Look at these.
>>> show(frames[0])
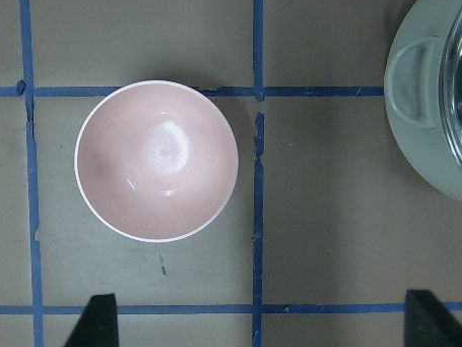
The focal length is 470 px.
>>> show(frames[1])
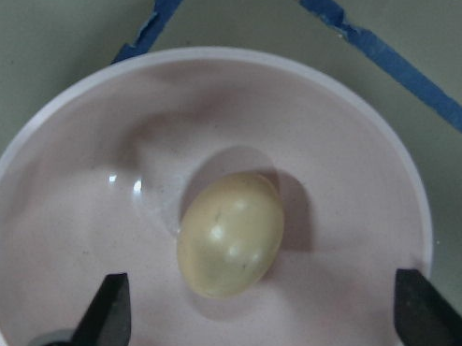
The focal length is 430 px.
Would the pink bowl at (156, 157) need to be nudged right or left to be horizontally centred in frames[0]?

Right

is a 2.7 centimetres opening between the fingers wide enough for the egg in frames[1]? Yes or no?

No

